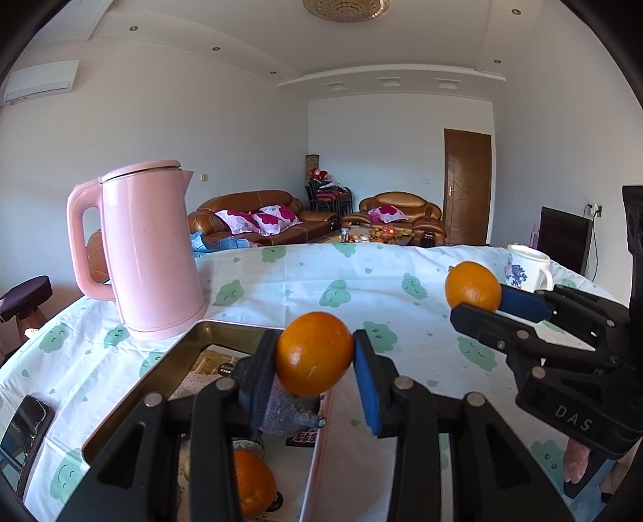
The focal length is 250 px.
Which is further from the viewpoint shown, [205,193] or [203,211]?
[205,193]

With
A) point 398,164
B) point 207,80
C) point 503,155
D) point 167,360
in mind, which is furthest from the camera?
point 398,164

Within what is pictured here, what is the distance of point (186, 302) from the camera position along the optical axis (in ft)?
1.000

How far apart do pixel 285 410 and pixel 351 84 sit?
4624 millimetres

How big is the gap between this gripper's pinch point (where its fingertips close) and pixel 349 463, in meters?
0.106

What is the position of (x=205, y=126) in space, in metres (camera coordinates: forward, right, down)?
(2.366, -1.321, -1.798)

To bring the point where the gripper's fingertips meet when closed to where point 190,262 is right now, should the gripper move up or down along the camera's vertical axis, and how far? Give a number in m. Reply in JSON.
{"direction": "up", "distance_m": 0.052}

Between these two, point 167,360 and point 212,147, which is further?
point 212,147

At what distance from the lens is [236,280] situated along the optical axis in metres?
0.408

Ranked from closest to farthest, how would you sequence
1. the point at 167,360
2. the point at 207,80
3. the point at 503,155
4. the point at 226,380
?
the point at 226,380 → the point at 167,360 → the point at 207,80 → the point at 503,155

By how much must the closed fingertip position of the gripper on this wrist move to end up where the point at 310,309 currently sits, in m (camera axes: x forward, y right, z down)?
(0.234, -0.007, 0.017)

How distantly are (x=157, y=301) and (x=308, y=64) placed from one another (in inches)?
157.94

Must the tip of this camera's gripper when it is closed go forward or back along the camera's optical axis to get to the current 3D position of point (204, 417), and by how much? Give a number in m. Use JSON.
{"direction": "back", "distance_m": 0.071}

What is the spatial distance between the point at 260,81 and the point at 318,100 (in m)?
1.522

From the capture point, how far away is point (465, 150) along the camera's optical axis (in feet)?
10.689

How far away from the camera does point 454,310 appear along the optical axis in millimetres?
125

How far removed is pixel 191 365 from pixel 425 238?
3270 millimetres

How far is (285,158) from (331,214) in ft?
4.402

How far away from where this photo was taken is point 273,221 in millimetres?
2746

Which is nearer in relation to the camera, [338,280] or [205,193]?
[338,280]

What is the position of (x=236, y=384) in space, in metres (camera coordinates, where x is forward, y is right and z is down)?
(0.077, -0.028, 0.039)

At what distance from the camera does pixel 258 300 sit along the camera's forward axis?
38.5 cm

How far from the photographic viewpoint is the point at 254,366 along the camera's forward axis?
0.288ft

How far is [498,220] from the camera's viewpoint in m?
3.147

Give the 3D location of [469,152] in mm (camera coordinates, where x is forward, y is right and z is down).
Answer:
(3236, 2682, -2116)

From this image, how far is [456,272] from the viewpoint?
0.133 metres

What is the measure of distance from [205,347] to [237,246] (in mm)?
1392
